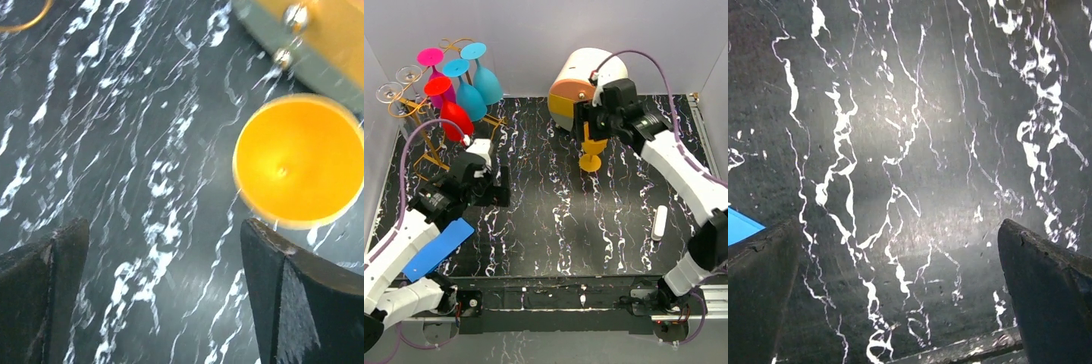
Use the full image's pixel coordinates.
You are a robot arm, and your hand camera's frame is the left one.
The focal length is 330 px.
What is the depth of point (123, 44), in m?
0.41
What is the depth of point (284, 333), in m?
0.09
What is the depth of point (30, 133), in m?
0.43
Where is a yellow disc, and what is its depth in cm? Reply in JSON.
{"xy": [302, 161], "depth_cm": 23.8}
